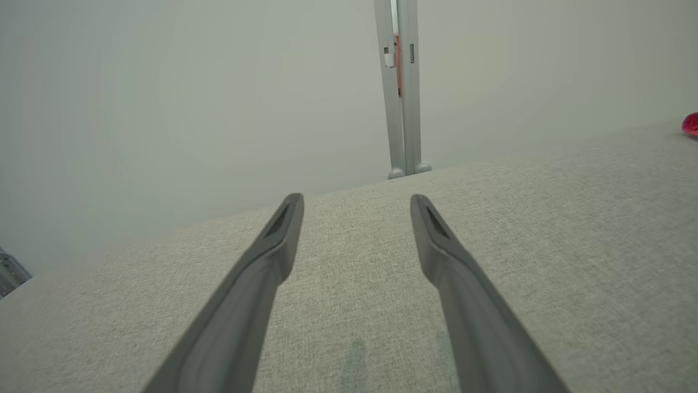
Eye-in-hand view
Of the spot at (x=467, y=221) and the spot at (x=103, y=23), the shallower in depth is the spot at (x=467, y=221).
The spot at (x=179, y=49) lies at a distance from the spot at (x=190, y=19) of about 2.2 inches.
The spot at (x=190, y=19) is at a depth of 17.9 inches.
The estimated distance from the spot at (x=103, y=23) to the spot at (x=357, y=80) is 18.1 inches.
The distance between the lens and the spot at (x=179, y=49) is 18.6 inches.
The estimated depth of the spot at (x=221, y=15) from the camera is 18.1 inches.
